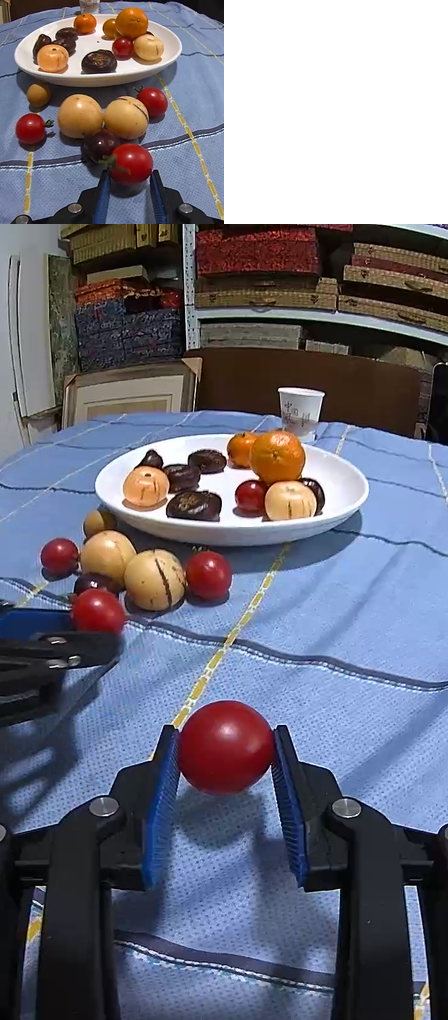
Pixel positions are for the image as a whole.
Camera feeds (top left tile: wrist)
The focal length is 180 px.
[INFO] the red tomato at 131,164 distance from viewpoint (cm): 11.0
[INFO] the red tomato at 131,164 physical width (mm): 26
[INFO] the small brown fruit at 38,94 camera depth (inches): 6.5
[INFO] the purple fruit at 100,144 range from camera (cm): 12.7
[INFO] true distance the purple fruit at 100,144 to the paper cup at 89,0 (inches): 18.2
